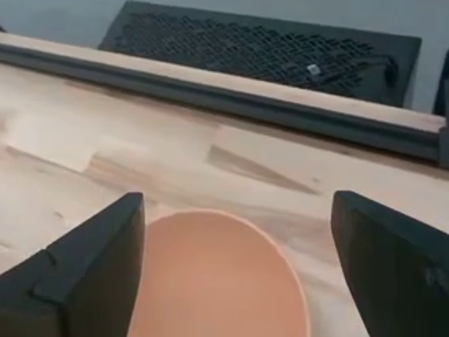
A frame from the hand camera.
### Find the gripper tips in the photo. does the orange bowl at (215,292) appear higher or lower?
The orange bowl at (215,292) is lower in the photo.

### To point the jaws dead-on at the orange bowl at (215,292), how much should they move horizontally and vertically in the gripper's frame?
Go 4 mm right and 173 mm down.

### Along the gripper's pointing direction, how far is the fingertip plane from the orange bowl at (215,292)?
Something like 174 mm.

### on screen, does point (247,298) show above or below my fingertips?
Point (247,298) appears below the fingertips in the camera image.

